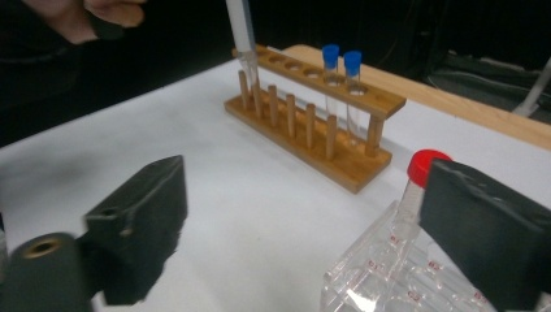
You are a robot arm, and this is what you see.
Operator: Work out how far the spot at (122, 267) is from the camera's viewpoint. Report lengths in cm. Number only.
Robot: 6.0
Operator: When you look at this photo, can you tell me which of the two, the spot at (435, 124) or the spot at (364, 196), is positioned farther away from the camera that took it?
Robot: spot at (435, 124)
Operator: Which object has the greater depth, the spot at (395, 156) or the spot at (521, 44)?
Robot: spot at (521, 44)
Operator: Between the spot at (143, 269) and the spot at (208, 172), how much farther out is the latter? Report lengths in cm. Number only.
Robot: 27.0
Operator: How far apart, point to point, are the spot at (122, 267) and the spot at (364, 196)? Report lengths in cm. Number only.
Robot: 26.4
